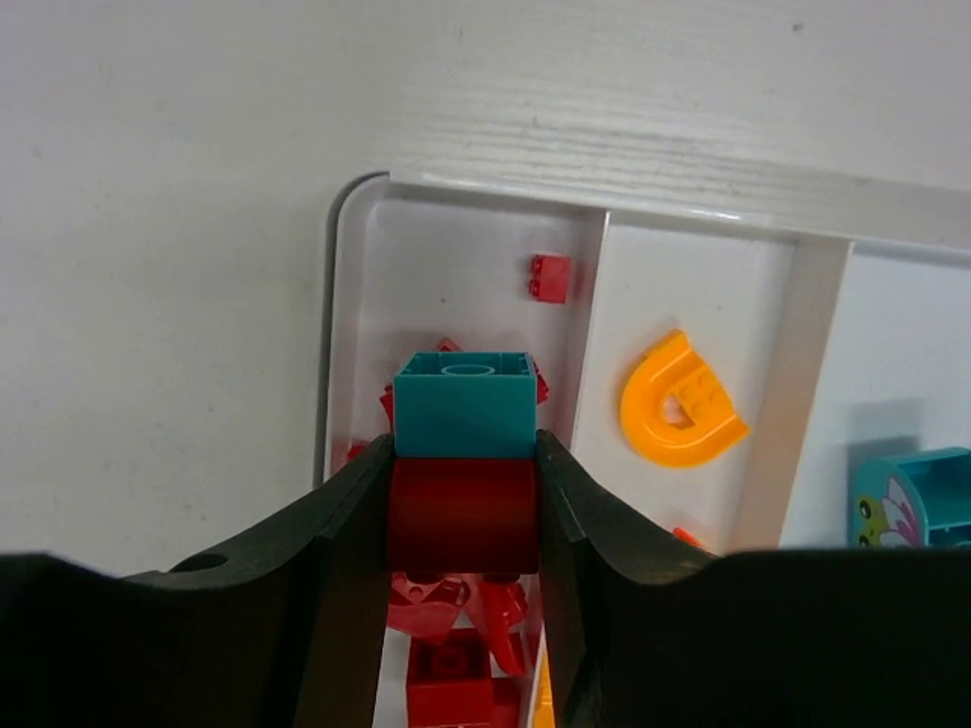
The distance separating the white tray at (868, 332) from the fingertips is 17.3 cm.
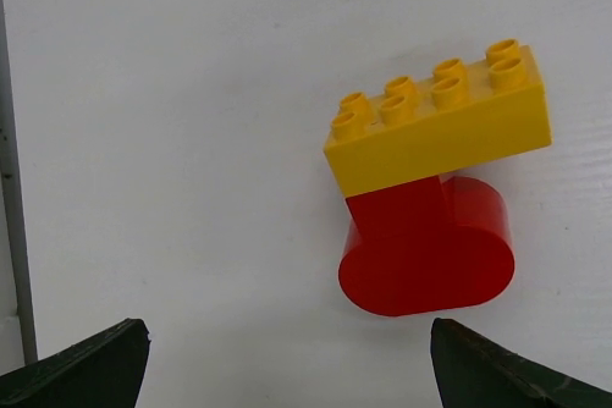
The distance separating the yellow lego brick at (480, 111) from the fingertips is 8.4 cm.
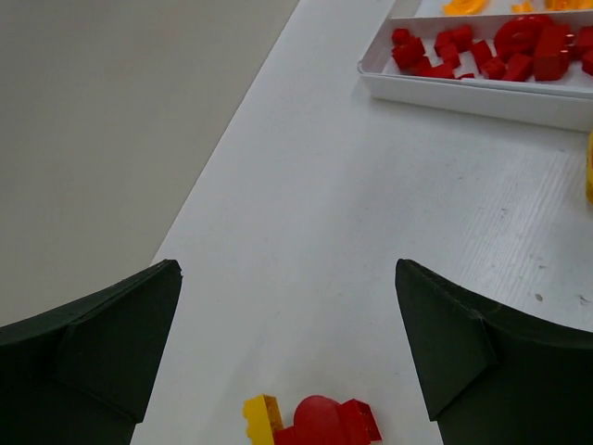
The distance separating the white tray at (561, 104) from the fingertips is 27.7 cm.
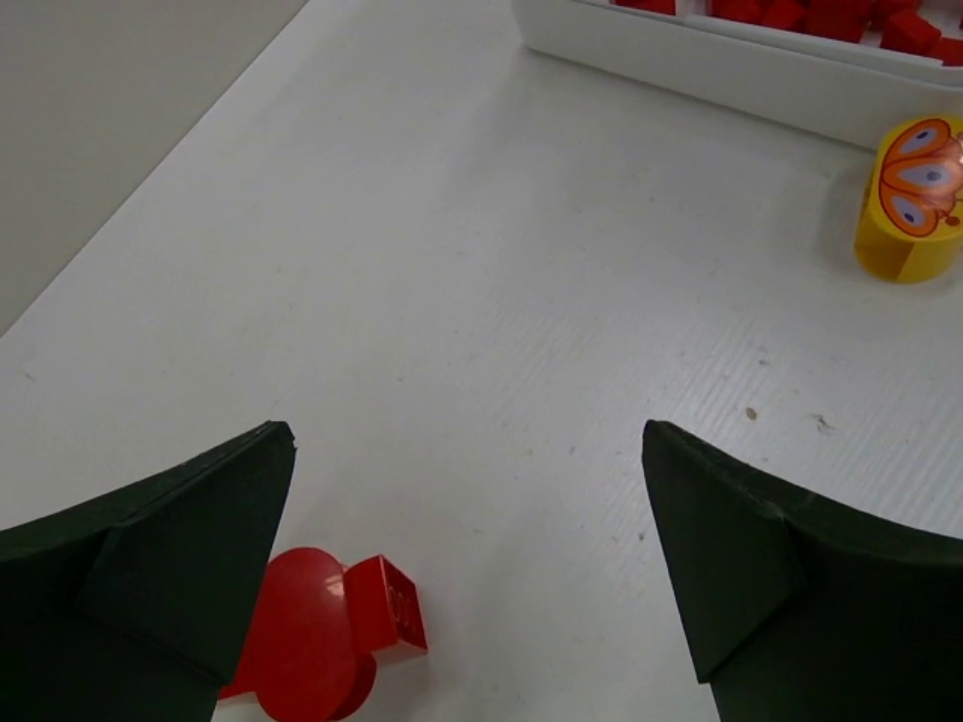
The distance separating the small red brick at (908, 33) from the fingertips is 29.3 cm.
